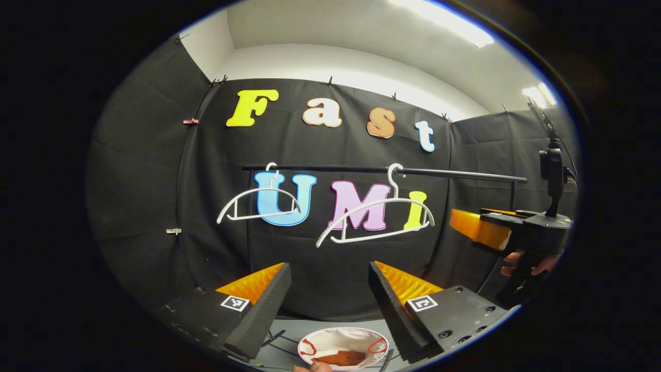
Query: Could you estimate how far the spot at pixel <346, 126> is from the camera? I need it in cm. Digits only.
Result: 97.2
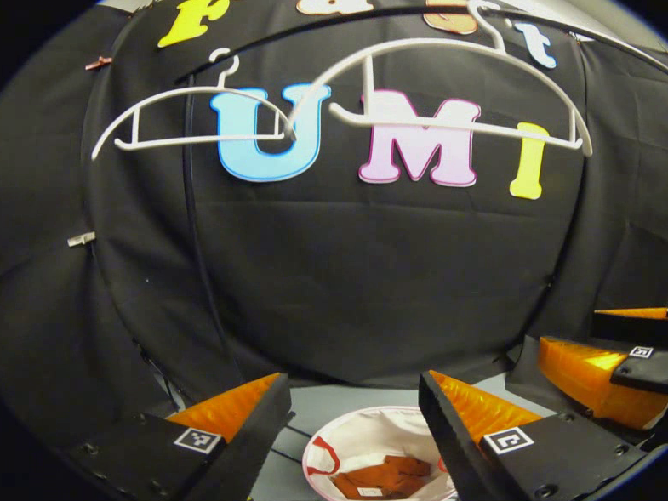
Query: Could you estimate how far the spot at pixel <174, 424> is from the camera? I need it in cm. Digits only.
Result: 7.4
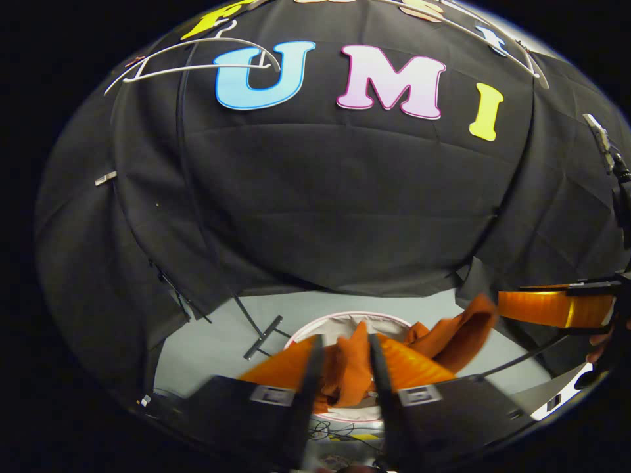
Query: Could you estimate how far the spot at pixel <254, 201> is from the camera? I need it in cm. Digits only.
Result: 65.8
